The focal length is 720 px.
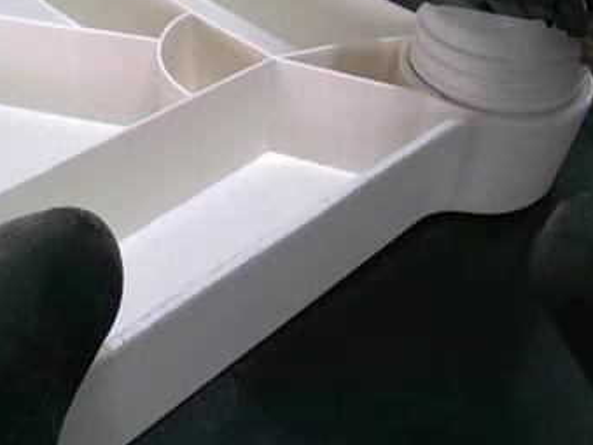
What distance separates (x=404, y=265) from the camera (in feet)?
0.57

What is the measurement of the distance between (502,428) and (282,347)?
46 millimetres

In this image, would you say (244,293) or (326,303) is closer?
(244,293)

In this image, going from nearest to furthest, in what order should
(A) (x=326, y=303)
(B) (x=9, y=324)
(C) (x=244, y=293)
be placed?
(B) (x=9, y=324), (C) (x=244, y=293), (A) (x=326, y=303)

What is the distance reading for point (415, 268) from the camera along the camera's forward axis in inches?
6.83

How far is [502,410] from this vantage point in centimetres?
14.4

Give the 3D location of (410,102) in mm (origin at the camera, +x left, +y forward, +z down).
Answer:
(-28, 173, -29)

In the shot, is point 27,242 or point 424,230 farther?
point 424,230

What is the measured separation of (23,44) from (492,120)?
0.13m

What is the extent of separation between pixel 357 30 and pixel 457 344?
0.11m

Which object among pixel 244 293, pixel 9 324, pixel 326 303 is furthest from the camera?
pixel 326 303

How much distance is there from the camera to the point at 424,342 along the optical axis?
15.7 centimetres

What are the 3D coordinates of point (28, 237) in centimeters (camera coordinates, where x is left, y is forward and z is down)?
(3.1, 8.1, 0.2)

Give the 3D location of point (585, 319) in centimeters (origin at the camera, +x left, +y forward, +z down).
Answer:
(-3.5, 8.8, 1.2)

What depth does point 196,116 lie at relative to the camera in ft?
0.54

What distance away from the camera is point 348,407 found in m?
0.14

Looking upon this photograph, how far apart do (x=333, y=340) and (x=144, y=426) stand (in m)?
0.04

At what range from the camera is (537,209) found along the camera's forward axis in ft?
0.64

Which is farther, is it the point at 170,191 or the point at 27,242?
the point at 170,191

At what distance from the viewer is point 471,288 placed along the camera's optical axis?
17.0 centimetres

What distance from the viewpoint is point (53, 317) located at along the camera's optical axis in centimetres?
7.6
